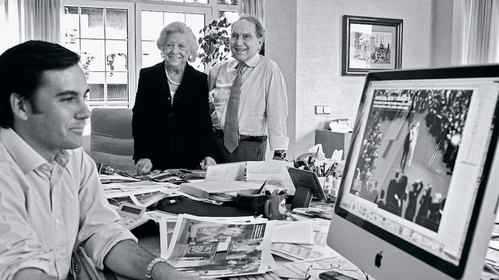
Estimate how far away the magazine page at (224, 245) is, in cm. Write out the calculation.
Edge pixels: (162, 254), (274, 262)
Actual size ≈ 27.8 cm
Size in pixels = √((274 - 162)² + (262 - 254)²) = 112 px
Focal length ≈ 480 px
Depth = focal length × actual size / size in pixels = 480 × 27.8 / 112 = 119.1 cm
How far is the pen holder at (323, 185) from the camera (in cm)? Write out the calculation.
Edge pixels: (323, 176), (324, 192)
Actual size ≈ 6.3 cm
Size in pixels = √((324 - 323)² + (192 - 176)²) = 16 px
Depth = focal length × actual size / size in pixels = 480 × 6.3 / 16 = 189.0 cm
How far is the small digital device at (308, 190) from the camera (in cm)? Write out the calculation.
Edge pixels: (291, 166), (291, 209)
Actual size ≈ 15.1 cm
Size in pixels = 209 - 166 = 43 px
Depth = focal length × actual size / size in pixels = 480 × 15.1 / 43 = 168.6 cm
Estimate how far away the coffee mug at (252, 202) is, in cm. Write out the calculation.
Edge pixels: (235, 200), (265, 200)
Actual size ≈ 9.9 cm
Size in pixels = 265 - 235 = 30 px
Depth = focal length × actual size / size in pixels = 480 × 9.9 / 30 = 158.4 cm
